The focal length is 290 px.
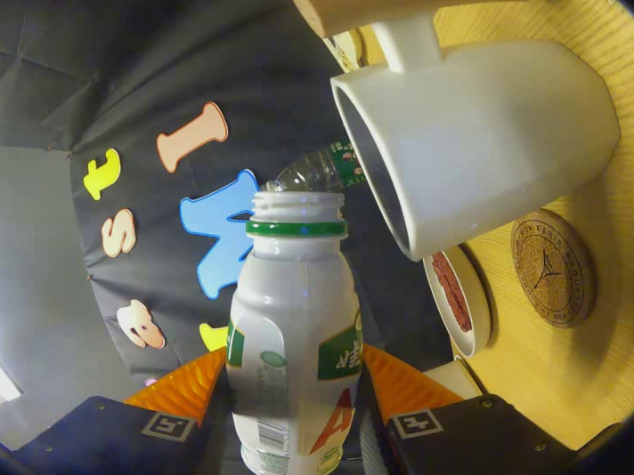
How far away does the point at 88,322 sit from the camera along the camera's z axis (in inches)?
40.78

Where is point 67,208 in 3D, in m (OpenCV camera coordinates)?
(-1.148, -0.143, 0.978)

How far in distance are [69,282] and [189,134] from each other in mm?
1042

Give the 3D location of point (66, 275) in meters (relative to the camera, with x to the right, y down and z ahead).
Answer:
(-1.216, 0.229, 1.027)

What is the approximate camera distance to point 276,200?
0.324 ft

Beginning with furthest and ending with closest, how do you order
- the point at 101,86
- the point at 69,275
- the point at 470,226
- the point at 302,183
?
1. the point at 69,275
2. the point at 101,86
3. the point at 302,183
4. the point at 470,226

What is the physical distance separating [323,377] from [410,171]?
0.284 ft

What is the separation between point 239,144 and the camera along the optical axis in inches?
30.72

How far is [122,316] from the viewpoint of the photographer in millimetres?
957

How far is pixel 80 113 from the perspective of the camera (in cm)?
72.8

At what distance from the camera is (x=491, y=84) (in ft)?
0.240

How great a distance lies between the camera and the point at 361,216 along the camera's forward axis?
719mm

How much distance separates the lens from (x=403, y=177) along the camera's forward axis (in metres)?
0.081

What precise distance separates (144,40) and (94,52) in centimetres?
17.0

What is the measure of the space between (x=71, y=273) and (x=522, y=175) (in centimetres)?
156.5

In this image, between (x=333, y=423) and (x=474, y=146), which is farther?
(x=333, y=423)

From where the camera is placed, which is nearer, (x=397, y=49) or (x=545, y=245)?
(x=397, y=49)

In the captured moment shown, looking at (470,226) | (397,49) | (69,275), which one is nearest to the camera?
(397,49)

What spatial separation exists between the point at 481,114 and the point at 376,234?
0.647m

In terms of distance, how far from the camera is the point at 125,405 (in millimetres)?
63

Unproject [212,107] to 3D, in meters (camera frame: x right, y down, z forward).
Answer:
(-0.318, -0.461, 0.776)

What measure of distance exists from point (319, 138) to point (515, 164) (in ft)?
2.348

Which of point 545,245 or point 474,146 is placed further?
point 545,245
